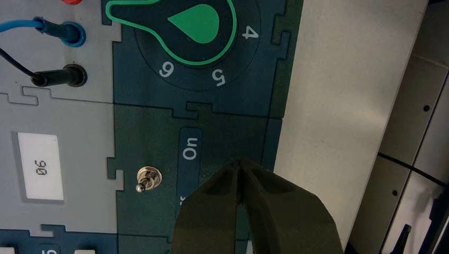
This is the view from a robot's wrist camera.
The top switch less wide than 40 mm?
yes
